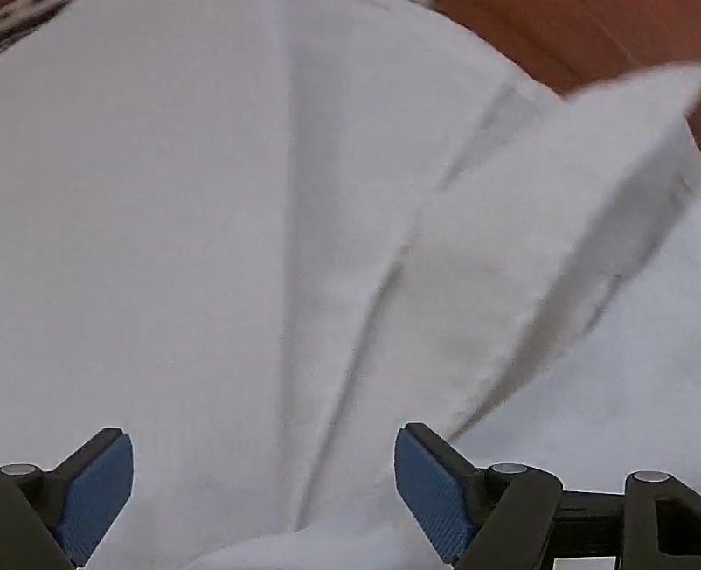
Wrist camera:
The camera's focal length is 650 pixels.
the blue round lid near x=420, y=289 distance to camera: no blue round lid in this image
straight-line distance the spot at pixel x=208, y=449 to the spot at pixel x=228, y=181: 99 millimetres
